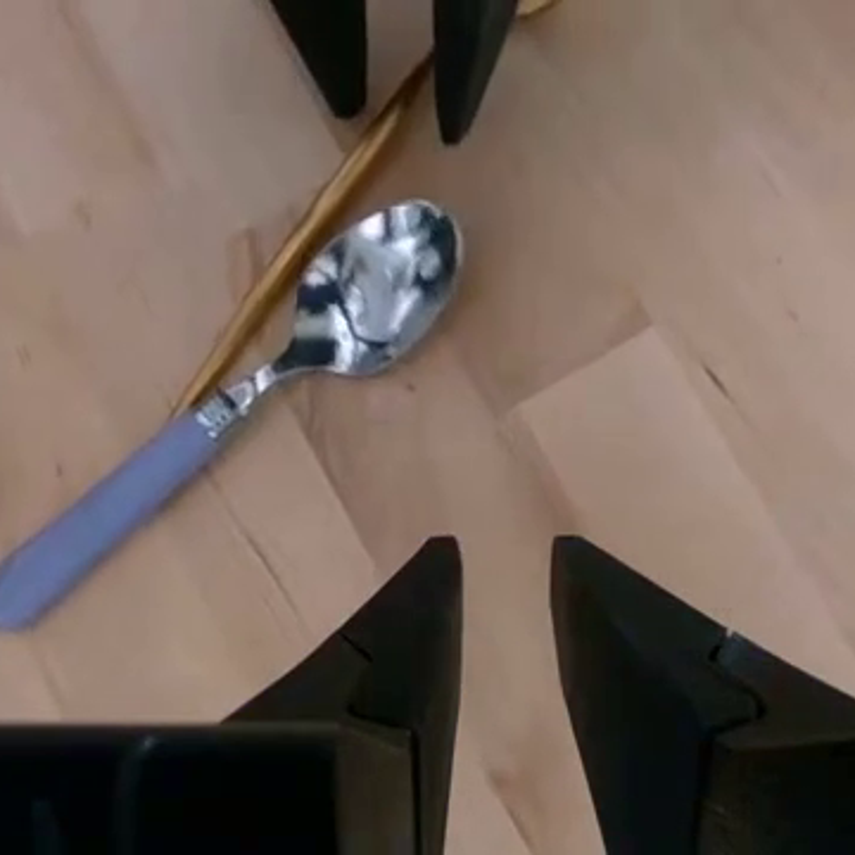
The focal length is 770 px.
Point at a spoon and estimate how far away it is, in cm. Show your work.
Location: (383, 274)
Edges: (29, 626), (451, 218)
Apparent size = sqrt((451 - 29)^2 + (626 - 218)^2) = 587 px
Actual size: about 15.7 cm
Depth = focal length * actual size / apparent size = 770 * 15.7 / 587 = 20.6 cm
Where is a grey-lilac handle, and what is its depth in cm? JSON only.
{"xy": [55, 559], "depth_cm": 20.4}
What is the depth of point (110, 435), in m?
0.211
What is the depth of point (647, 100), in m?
0.195
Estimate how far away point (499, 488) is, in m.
0.194
